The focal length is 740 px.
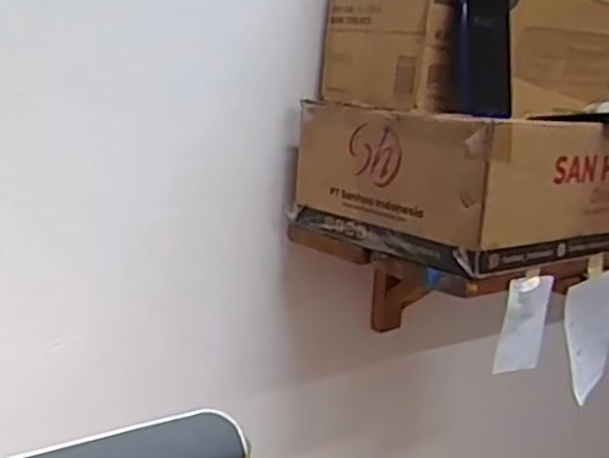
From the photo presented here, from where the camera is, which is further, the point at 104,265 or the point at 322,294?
the point at 322,294

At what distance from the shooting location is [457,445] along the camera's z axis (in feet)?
4.457

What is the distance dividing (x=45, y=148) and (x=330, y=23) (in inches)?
14.93

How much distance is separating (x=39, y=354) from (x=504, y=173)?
620mm

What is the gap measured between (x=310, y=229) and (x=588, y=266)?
0.330 metres

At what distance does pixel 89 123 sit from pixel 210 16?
7.47 inches

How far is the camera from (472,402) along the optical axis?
1303 millimetres

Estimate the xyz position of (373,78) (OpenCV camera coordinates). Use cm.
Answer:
(8.0, -17.4, 86.1)

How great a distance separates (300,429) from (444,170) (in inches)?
35.54

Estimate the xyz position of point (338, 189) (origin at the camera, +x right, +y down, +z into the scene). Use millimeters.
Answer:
(39, -47, 868)

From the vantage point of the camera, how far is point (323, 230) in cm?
89.7

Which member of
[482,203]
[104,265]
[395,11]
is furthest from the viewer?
[104,265]

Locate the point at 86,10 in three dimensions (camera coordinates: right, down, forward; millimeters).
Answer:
(-248, -248, 837)

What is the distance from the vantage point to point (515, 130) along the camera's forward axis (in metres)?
0.719

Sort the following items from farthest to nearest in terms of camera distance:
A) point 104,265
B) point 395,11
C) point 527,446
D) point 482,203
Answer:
1. point 527,446
2. point 104,265
3. point 395,11
4. point 482,203

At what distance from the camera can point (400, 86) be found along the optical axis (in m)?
0.821

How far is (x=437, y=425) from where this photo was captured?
4.452ft

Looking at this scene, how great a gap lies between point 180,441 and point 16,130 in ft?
1.570

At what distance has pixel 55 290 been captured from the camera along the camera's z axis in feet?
3.043

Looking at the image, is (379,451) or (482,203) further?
(379,451)

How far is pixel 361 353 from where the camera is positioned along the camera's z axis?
54.47 inches

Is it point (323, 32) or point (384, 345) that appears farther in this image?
point (384, 345)

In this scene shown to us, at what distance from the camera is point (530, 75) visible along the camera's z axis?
36.31 inches
